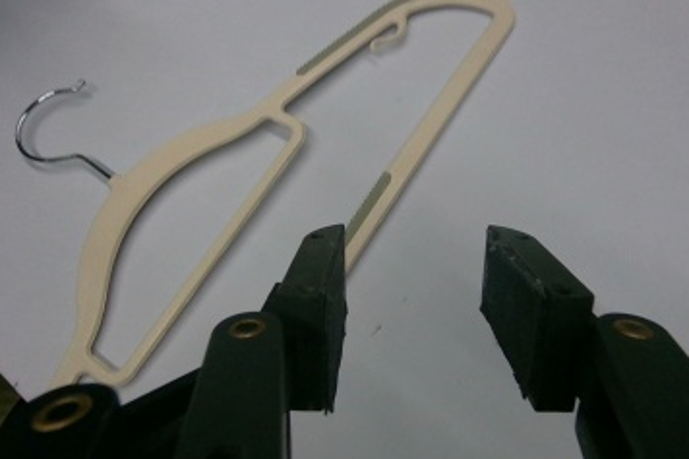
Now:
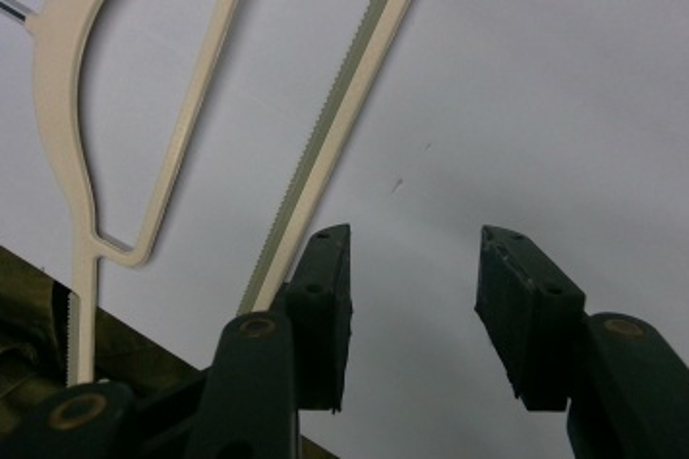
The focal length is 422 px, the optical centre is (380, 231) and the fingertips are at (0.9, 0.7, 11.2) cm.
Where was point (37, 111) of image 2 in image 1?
[87, 242]
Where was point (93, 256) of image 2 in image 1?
[78, 372]
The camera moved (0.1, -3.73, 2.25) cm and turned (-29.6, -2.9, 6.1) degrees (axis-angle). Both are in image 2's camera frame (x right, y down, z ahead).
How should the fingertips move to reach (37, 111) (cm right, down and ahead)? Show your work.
Same point in image 1: (87, 242)
Lens distortion: small
Without the rotation = (87, 242) rotated by (29.6, 2.9, -6.1) degrees = (79, 45)
Shift in y = 45 - 111 = -66 px
Pixels from centre = 45 - 231 = -186 px
Depth = (focal length · move down - pixels from centre · move ahead) / shift = (422 · (-3.73) - (-186) · 2.25) / (-66) = (-1574.06 - (-418.5)) / (-66) = -1155.56 / (-66) = 17.5 cm
Right of the camera ≈ -14.4 cm
Down from the camera ≈ -5.0 cm
From the fingertips = (right, down, depth) - fingertips = (-14.4, -5.0, 17.5) - (0.9, 0.7, 11.2) = (-15.3, -5.7, 6.3) cm
Between the fingers? no
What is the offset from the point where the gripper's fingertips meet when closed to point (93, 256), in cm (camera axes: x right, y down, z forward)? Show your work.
Same point in image 1: (78, 372)
Lens distortion: small
Without the rotation = (78, 372) rotated by (29.6, 2.9, -6.1) degrees = (127, 175)
Shift in y = 175 - 256 = -81 px
Pixels from centre = 175 - 231 = -56 px
Depth = (focal length · move down - pixels from centre · move ahead) / shift = (422 · (-3.73) - (-56) · 2.25) / (-81) = (-1574.06 - (-126)) / (-81) = -1448.06 / (-81) = 17.9 cm
Right of the camera = (x - centre x) · depth / focal length = (93 - 380) · 17.9 / 422 = -12.2 cm
Down from the camera = (y - centre y) · depth / focal length = (256 - 231) · 17.9 / 422 = 1.1 cm
From the fingertips = (right, down, depth) - fingertips = (-12.2, 1.1, 17.9) - (0.9, 0.7, 11.2) = (-13.1, 0.4, 6.7) cm
Between the fingers? no
